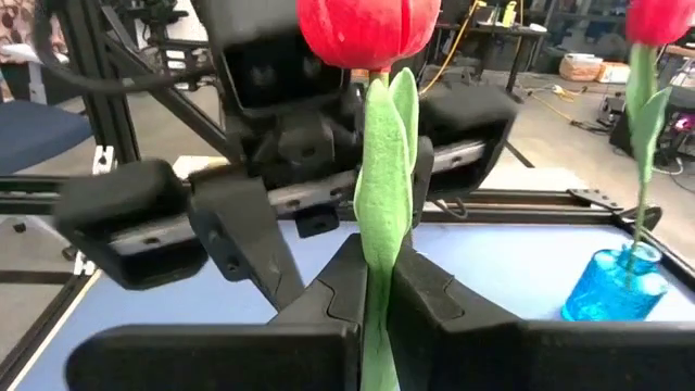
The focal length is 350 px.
Operator: how far away is point 555,101 from the camera in this shot
Round it. Reply in plain English.
Robot: Along the camera's viewing axis, point 555,101 is 387 cm out.
Operator: I want to know how far the red tulip at 368,27 is from the camera. Round it. Reply in plain English.
Robot: The red tulip at 368,27 has a depth from the camera of 9 cm.
Operator: Taking point 365,54 as the reference, how far behind it is point 556,201 in depth? Round it. Reply in plain English.
Robot: The depth of point 556,201 exceeds that of point 365,54 by 49 cm.
Operator: If I'm looking through this camera, how far away is point 371,158? Round it. Reply in plain English.
Robot: The camera's distance to point 371,158 comes out to 9 cm.
